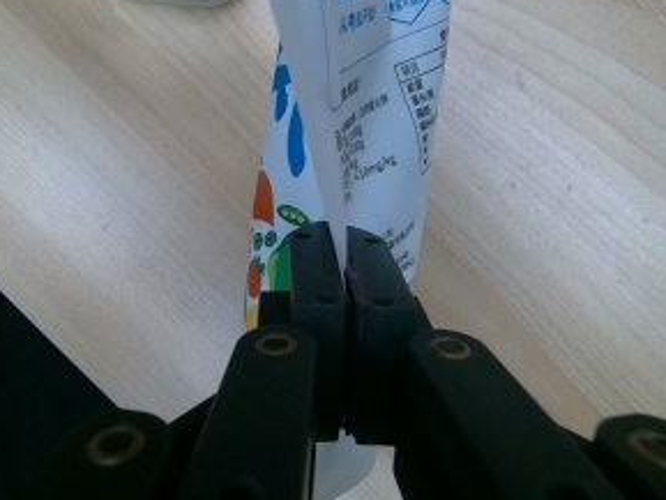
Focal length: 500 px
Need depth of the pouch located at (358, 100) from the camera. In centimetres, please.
About 11.2 centimetres.

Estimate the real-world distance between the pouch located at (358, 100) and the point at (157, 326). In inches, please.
About 5.6 inches.

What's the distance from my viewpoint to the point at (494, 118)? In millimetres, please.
About 212 millimetres.

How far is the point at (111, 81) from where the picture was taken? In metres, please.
About 0.208 metres.

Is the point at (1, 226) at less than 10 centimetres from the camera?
Nope.

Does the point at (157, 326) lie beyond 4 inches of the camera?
Yep.

